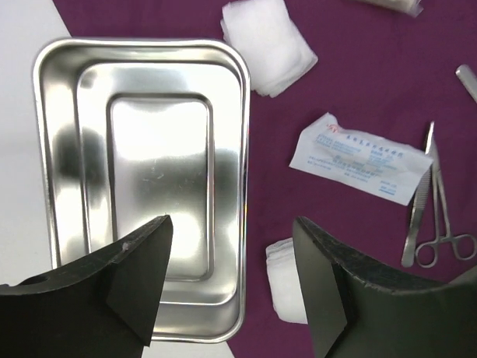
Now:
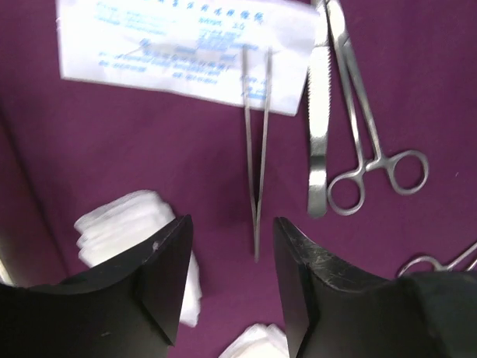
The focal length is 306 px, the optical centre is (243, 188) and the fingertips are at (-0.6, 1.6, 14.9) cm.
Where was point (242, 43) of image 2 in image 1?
[389, 165]
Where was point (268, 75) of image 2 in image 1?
[396, 182]
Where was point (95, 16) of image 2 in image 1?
[317, 141]
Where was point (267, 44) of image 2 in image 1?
[400, 167]
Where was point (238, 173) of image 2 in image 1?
[366, 233]
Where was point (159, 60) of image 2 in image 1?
[339, 165]
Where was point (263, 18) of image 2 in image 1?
[402, 155]
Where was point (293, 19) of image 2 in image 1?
[417, 158]
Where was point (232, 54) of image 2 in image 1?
[382, 169]
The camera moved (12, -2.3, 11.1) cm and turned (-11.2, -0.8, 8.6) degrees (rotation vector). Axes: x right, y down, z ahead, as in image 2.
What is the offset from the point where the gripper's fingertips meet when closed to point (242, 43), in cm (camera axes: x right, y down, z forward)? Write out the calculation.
Same point in image 1: (389, 165)
Lens distortion: small
Corrected for the turn = (389, 165) rotated by (11.2, 0.8, -8.6) degrees = (391, 80)
Shift in x = 391 - 242 = 149 px
Pixels from centre = 391 - 243 = 148 px
Depth = (focal length × move right - pixels from centre × move ahead) / shift = (306 × 12 - 148 × 11.1) / 149 = (3672 - 1642.8) / 149 = 2029.2 / 149 = 13.6 cm
Right of the camera = (x - centre x) × depth / focal length = (242 - 243) × 13.6 / 306 = 0.0 cm
Down from the camera = (y - centre y) × depth / focal length = (43 - 188) × 13.6 / 306 = -6.4 cm
From the fingertips = (right, down, depth) - fingertips = (0.0, -6.4, 13.6) - (-0.6, 1.6, 14.9) = (0.6, -8.0, -1.3) cm
Between the fingers? no
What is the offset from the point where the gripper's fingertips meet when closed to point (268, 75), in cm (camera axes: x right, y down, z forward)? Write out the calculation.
Same point in image 1: (396, 182)
Lens distortion: small
Corrected for the turn = (396, 182) rotated by (11.2, 0.8, -8.6) degrees = (399, 97)
Shift in x = 399 - 268 = 131 px
Pixels from centre = 399 - 243 = 156 px
Depth = (focal length × move right - pixels from centre × move ahead) / shift = (306 × 12 - 156 × 11.1) / 131 = (3672 - 1731.6) / 131 = 1940.4 / 131 = 14.8 cm
Right of the camera = (x - centre x) × depth / focal length = (268 - 243) × 14.8 / 306 = 1.2 cm
Down from the camera = (y - centre y) × depth / focal length = (75 - 188) × 14.8 / 306 = -5.5 cm
From the fingertips = (right, down, depth) - fingertips = (1.2, -5.5, 14.8) - (-0.6, 1.6, 14.9) = (1.8, -7.1, -0.1) cm
Between the fingers? no
